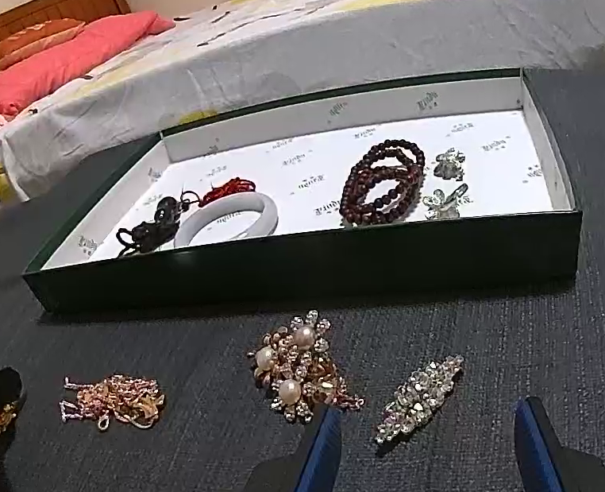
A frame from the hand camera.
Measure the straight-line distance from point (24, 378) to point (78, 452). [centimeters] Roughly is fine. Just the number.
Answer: 9
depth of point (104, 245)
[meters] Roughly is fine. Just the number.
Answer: 0.36
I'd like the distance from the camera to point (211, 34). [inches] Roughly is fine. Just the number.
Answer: 36
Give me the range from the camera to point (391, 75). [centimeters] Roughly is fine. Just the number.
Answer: 55
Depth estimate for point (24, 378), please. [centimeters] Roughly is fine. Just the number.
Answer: 26
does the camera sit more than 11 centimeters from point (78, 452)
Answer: yes
